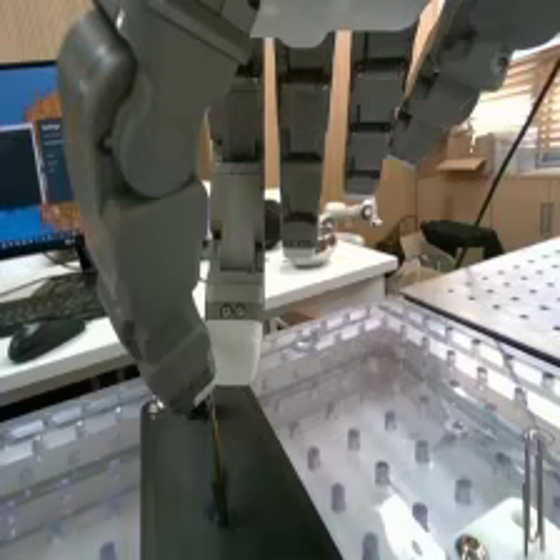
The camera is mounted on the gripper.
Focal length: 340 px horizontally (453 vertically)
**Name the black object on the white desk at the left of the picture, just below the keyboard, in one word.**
Mouse

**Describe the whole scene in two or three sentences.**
A grey robotic hand reaches down from the top of the picture, with a fingertip at a flat dark plate over a clear plastic tray with rows of small bumps or holes. A white desk with a keyboard, a mouse and a monitor is behind it on the left. On the right are a light perforated surface and, further back, cabinets and a window with blinds.

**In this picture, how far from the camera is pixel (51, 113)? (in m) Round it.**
0.8

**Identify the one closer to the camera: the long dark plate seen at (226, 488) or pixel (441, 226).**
long dark plate seen at (226, 488)

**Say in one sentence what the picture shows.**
A grey robotic hand is touching or holding a dark flat plate above a clear plastic tray in a room with a computer desk.

